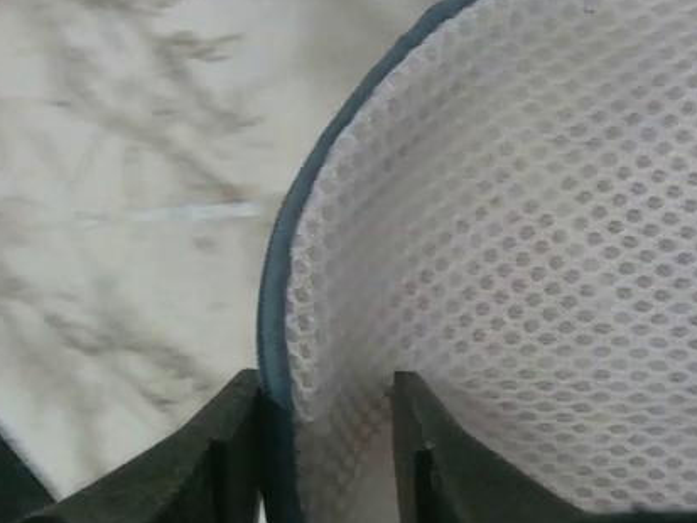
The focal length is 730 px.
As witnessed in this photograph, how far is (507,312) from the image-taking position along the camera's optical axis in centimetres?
14.4

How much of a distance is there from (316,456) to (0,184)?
25.8 centimetres

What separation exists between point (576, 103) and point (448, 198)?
29mm

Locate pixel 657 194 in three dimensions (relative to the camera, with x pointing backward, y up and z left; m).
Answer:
(-0.136, 0.012, -0.058)

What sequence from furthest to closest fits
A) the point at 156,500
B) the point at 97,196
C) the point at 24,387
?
the point at 24,387, the point at 97,196, the point at 156,500

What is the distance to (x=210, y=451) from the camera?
0.320ft

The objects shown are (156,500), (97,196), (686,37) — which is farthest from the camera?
(97,196)

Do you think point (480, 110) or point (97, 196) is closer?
point (480, 110)

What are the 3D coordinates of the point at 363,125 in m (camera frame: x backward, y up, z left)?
(-0.136, 0.025, -0.003)

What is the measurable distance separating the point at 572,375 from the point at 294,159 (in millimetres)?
161

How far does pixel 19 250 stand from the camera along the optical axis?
332 millimetres

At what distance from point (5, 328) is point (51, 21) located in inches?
5.48

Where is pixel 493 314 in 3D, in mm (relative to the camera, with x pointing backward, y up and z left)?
(-144, -11, -29)

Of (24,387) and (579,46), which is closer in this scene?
(579,46)

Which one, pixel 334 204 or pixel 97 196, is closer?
pixel 334 204

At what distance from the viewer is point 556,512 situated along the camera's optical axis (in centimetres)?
7.6

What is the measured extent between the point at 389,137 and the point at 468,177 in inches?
0.69

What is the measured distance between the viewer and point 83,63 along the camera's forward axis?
12.11 inches

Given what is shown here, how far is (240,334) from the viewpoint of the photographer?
0.961ft

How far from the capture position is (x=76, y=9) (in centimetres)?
30.6

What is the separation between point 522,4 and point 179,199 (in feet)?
0.63

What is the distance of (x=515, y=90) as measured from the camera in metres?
0.14

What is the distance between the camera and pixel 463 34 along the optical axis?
13.5cm
